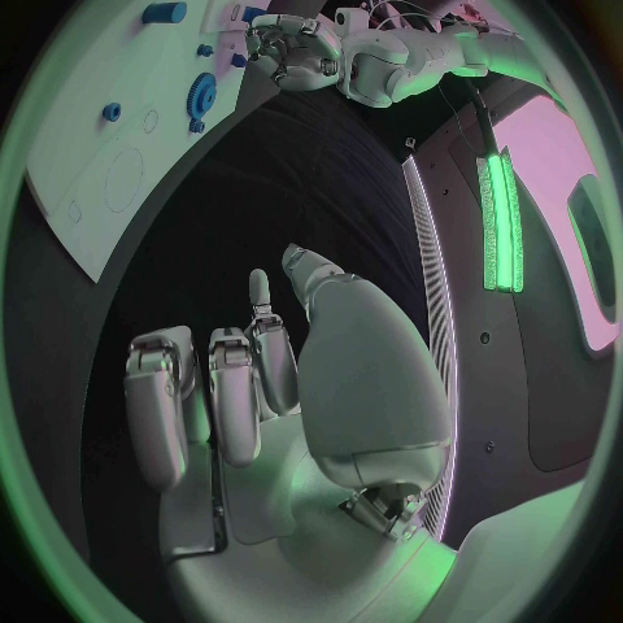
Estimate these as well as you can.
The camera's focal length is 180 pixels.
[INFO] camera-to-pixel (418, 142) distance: 1.81 m
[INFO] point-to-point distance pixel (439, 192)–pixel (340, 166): 1.38 m
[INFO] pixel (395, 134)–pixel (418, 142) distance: 0.39 m
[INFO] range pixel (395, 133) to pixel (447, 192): 1.13 m
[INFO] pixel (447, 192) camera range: 1.38 m
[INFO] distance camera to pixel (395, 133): 1.82 m
